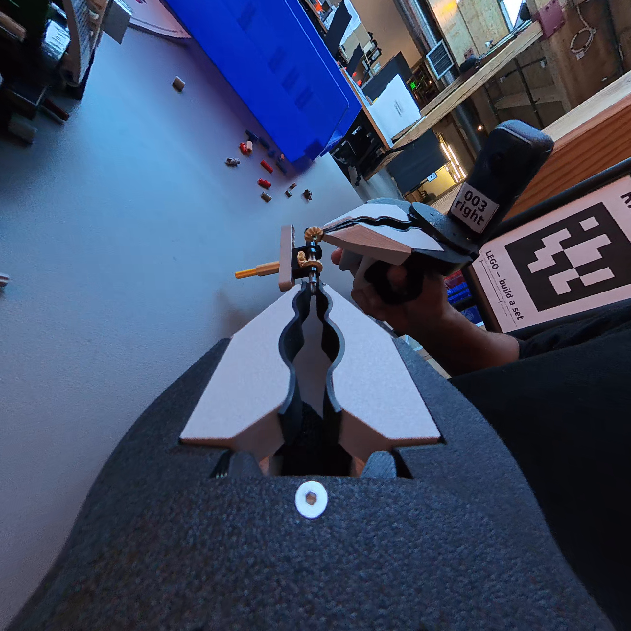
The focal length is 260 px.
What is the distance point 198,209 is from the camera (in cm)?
19.3

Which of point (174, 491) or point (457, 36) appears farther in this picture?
point (457, 36)

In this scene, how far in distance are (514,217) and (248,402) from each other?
2.208 ft

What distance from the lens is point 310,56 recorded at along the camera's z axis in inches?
11.55

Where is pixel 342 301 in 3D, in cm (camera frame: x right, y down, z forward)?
(1.2, -0.6, 11.8)

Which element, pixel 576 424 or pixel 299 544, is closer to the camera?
pixel 299 544

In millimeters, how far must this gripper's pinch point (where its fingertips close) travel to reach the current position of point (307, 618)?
129

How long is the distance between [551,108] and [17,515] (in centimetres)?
709.8

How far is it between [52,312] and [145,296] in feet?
0.117

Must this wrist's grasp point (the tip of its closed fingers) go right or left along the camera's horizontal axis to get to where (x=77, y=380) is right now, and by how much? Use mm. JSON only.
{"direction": "left", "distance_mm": 91}

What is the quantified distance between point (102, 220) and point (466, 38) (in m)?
7.149

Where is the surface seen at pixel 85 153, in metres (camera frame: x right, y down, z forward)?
(-0.126, -0.088, 0.144)

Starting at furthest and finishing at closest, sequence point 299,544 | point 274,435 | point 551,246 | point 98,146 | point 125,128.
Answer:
point 551,246, point 125,128, point 98,146, point 274,435, point 299,544

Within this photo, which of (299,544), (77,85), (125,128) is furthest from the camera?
(125,128)

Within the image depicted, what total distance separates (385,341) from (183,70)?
340 mm

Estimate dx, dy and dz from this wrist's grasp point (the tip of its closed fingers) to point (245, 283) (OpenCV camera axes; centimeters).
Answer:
(-5.2, -0.9, 4.3)

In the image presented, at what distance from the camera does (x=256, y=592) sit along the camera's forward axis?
0.039 m

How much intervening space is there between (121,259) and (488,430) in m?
0.167

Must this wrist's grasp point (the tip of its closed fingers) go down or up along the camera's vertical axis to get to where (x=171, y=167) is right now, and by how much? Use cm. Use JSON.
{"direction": "up", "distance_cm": 9.2}

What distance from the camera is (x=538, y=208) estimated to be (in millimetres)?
518

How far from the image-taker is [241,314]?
7.05 inches

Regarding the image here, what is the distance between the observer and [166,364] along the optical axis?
128 mm

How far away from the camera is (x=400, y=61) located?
185.57 inches

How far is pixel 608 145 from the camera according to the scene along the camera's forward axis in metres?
0.567

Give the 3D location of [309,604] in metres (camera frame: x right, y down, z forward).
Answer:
(-0.001, 0.042, 0.038)

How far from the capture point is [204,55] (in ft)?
1.030

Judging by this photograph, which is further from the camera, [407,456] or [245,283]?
[245,283]
